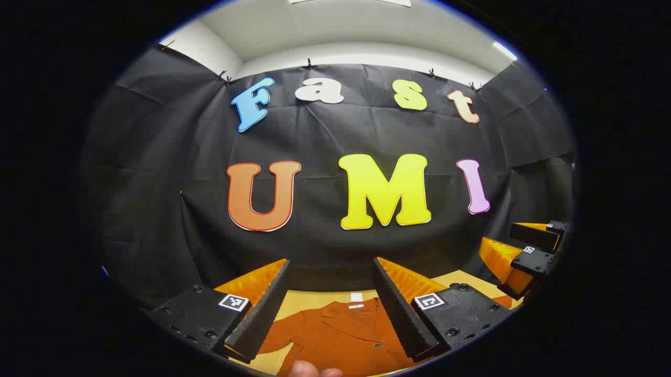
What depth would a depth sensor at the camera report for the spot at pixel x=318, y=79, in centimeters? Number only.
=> 64.5
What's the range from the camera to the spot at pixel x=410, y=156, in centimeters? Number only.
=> 59.3
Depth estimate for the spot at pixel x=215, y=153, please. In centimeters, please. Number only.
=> 59.3
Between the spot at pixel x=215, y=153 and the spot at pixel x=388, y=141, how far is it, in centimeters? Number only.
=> 74.8
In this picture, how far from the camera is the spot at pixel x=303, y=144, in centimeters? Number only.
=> 61.1
